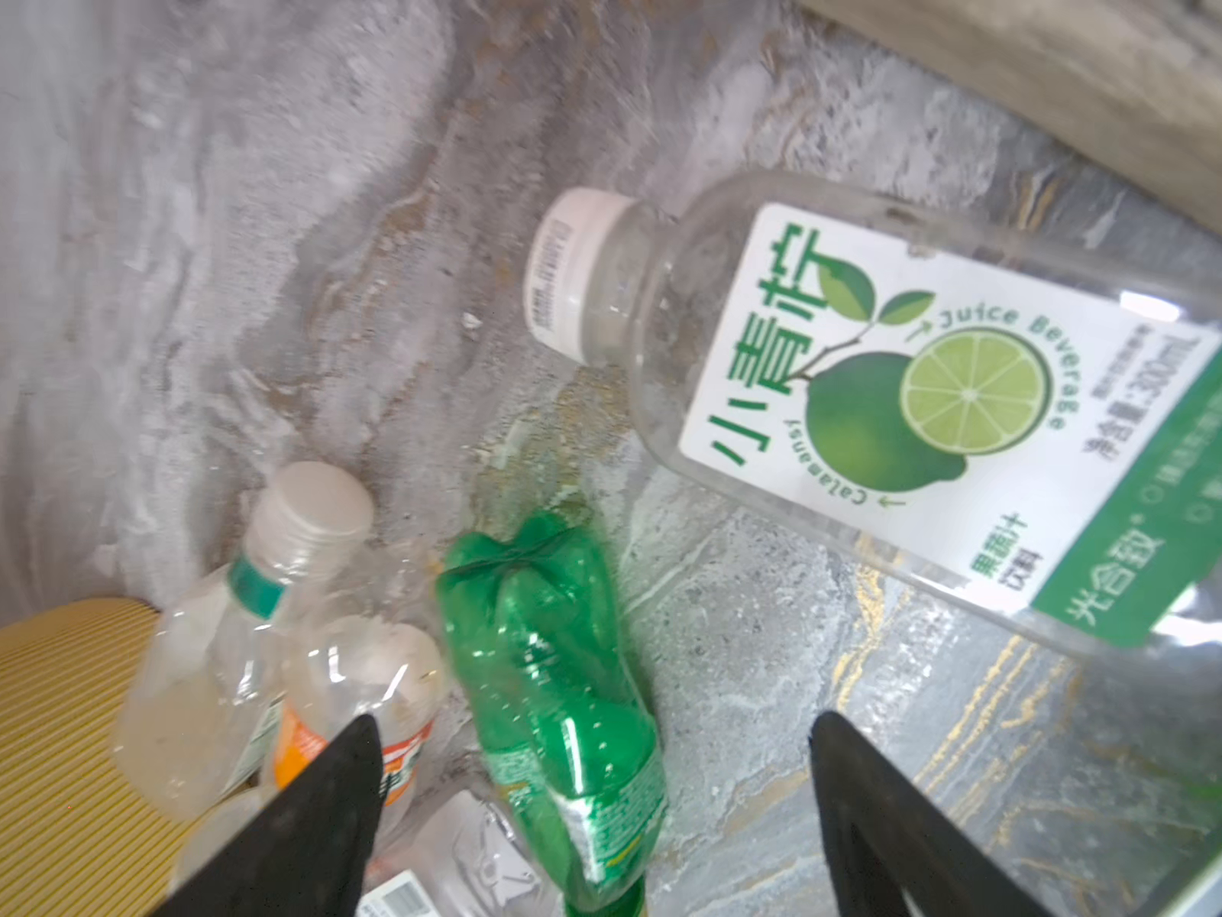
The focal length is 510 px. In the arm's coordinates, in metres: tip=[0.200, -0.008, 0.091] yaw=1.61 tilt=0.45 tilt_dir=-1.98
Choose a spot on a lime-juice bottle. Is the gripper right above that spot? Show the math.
Lime-juice bottle: at (566, 727)
Where the gripper would land: (705, 550)
Error right in the picture ≈ -0.030 m
Error up in the picture ≈ -0.040 m
Picture right, in the arm's axes = (cos(yaw), sin(yaw)) = (cos(1.61), sin(1.61)) = (-0.039, 0.999)
Picture up, in the arm's axes = (-sin(yaw), cos(yaw)) = (-0.999, -0.039)
Move = error right × picture right + error up × picture up = -0.030 × (-0.039, 0.999) + (-0.040) × (-0.999, -0.039) = (0.041, -0.028) m
New position = tip + move = (0.200, -0.008) + (0.041, -0.028) = (0.241, -0.036) m
Distance to move = √(0.041² + (-0.028)²) = 0.050 m
Lined up (within 0.02 m)? 0.050 ≥ 0.02, so no
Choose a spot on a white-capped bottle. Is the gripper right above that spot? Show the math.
White-capped bottle: at (199, 714)
Where the gripper would land: (705, 550)
Error right in the picture ≈ -0.191 m
Error up in the picture ≈ -0.081 m
Picture right, in the arm's axes = (cos(yaw), sin(yaw)) = (cos(1.61), sin(1.61)) = (-0.039, 0.999)
Picture up, in the arm's axes = (-sin(yaw), cos(yaw)) = (-0.999, -0.039)
Move = error right × picture right + error up × picture up = -0.191 × (-0.039, 0.999) + (-0.081) × (-0.999, -0.039) = (0.088, -0.188) m
New position = tip + move = (0.200, -0.008) + (0.088, -0.188) = (0.288, -0.196) m
Distance to move = √(0.088² + (-0.188)²) = 0.208 m
Lined up (within 0.02 m)? 0.208 ≥ 0.02, so no
